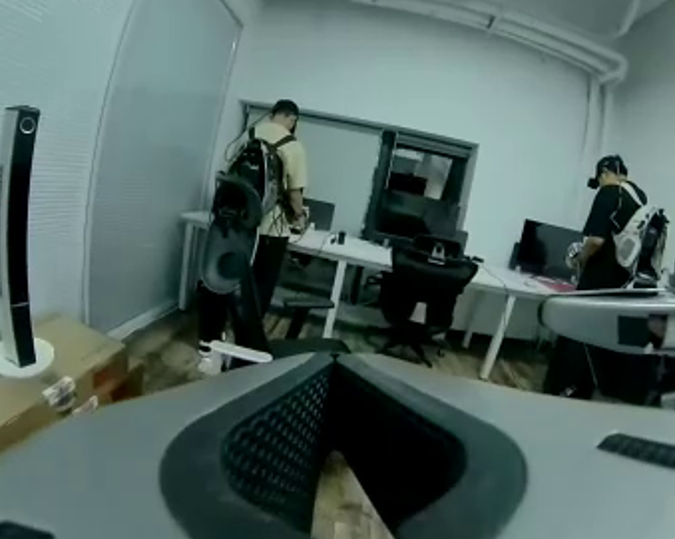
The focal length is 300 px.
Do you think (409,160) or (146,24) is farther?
(409,160)

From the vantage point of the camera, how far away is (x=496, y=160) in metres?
2.392

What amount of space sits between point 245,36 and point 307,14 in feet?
2.071

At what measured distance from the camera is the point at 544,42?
73.61 inches

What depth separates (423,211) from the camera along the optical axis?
2424 mm

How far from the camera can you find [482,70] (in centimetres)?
218.3

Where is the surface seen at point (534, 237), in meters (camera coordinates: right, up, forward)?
(1.739, 0.222, 2.361)

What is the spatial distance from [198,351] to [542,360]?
2964mm

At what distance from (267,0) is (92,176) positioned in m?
2.396

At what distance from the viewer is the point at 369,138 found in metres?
2.540

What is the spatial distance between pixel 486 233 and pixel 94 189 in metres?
2.903

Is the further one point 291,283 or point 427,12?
point 291,283

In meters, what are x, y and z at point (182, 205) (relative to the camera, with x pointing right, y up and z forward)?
(-1.178, 0.447, 2.080)

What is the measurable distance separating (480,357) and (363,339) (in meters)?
1.074

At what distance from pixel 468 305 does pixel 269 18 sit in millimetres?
3302

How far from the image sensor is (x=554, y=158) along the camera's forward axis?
2342 mm

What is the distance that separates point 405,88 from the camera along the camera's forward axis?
2285 mm

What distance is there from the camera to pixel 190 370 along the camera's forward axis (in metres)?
1.676

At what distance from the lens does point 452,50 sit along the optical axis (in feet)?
7.061

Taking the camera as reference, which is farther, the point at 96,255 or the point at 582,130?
the point at 582,130

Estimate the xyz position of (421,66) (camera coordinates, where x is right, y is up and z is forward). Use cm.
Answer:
(76.3, 179.0, 221.7)
